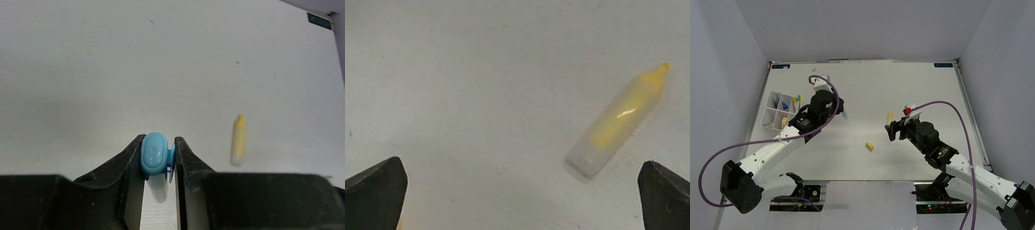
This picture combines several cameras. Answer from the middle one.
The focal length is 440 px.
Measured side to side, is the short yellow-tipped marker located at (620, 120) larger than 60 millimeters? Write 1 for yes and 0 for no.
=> 0
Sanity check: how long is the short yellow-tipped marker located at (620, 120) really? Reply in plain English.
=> It's about 105 millimeters long.
